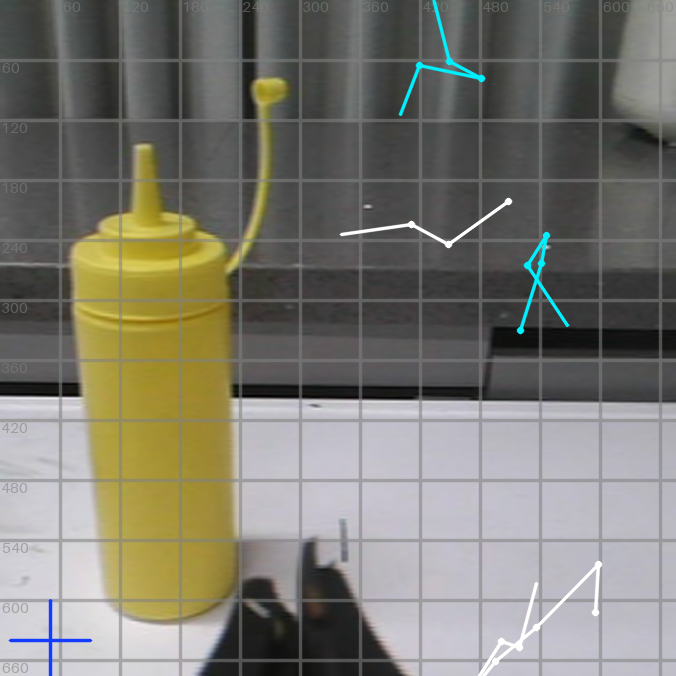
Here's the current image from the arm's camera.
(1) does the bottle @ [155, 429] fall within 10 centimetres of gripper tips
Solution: Nope.
